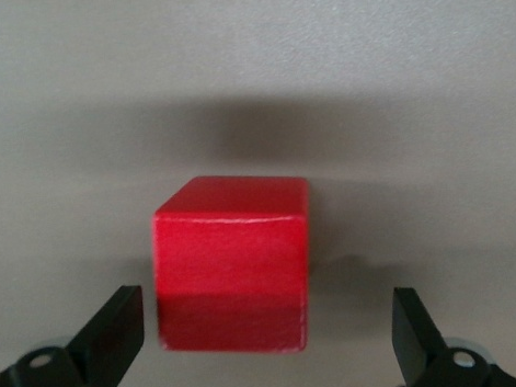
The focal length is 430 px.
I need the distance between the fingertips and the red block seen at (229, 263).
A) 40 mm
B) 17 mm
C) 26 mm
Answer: A
